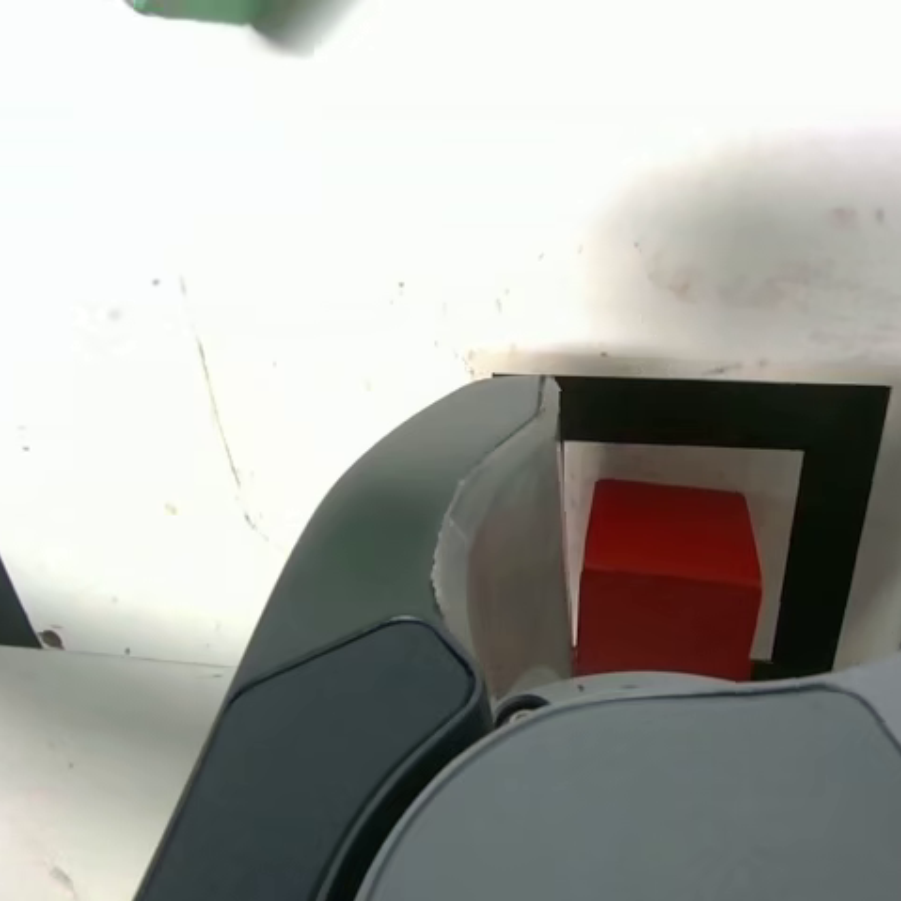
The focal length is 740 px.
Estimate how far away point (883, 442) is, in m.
0.182
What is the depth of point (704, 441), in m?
0.189
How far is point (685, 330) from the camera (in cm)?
17.6
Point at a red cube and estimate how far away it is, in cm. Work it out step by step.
Position in the image: (670, 582)
Opposite edges: (582, 576), (761, 587)
Size in the image = sqrt((761 - 582)^2 + (587 - 576)^2) = 179 px
Real size: about 3.9 cm
Depth = focal length * real size / size in the image = 740 * 3.9 / 179 = 16.1 cm
